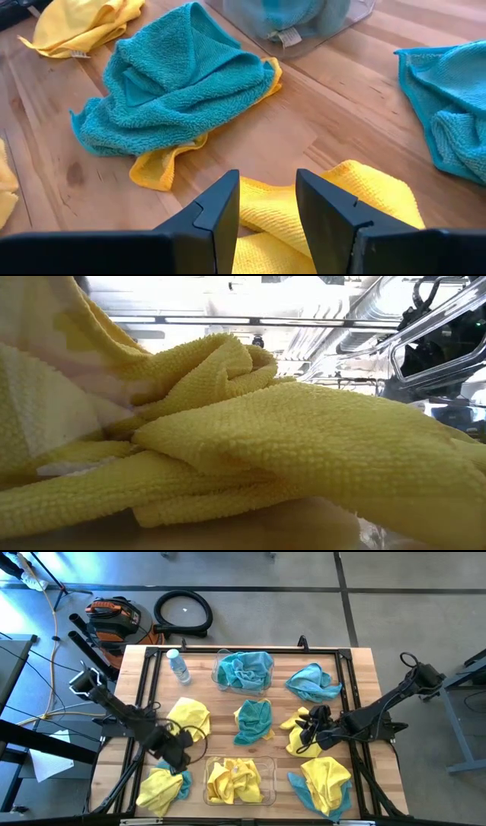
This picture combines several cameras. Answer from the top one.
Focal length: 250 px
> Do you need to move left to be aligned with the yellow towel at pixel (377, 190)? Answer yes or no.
No.
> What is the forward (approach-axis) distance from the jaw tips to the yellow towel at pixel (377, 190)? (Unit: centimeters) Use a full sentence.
Along the tool axis, the yellow towel at pixel (377, 190) sits beyond the tool tip by 2.7 cm.
